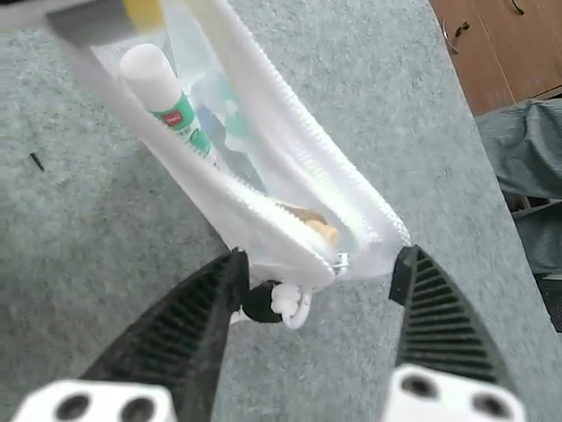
[request] What's the distance to the spot at (25, 181) from the camera position?
A: 53.5 cm
B: 25.2 cm
C: 11.8 cm
[reply] B: 25.2 cm
[request] Give me the direct distance from the spot at (327, 288) to the spot at (173, 257).
A: 13.3 cm
B: 27.3 cm
[reply] A: 13.3 cm
[request] Please tell me the depth of the spot at (170, 253) as seen from the camera.
A: 55.9 cm
B: 110.5 cm
C: 28.3 cm
[reply] C: 28.3 cm
[request] how much behind the spot at (173, 257) is the spot at (327, 288)
A: 8.1 cm
B: 5.5 cm
[reply] B: 5.5 cm
[request] How far does the spot at (402, 363) lie from the point of view of this shot?
A: 12.0 cm
B: 8.5 cm
C: 6.0 cm
D: 17.0 cm
[reply] B: 8.5 cm
[request] What's the camera depth reading for the spot at (558, 60)?
A: 75.2 cm
B: 113.6 cm
[reply] B: 113.6 cm
[request] Distance of the spot at (135, 242) from the lens?
A: 10.4 cm
B: 16.9 cm
C: 27.4 cm
D: 44.3 cm
[reply] C: 27.4 cm
